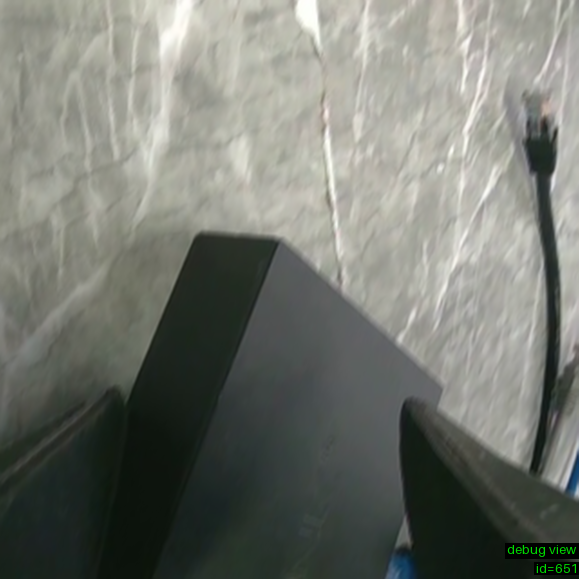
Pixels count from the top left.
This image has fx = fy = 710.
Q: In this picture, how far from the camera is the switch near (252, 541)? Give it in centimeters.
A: 15.8 centimeters
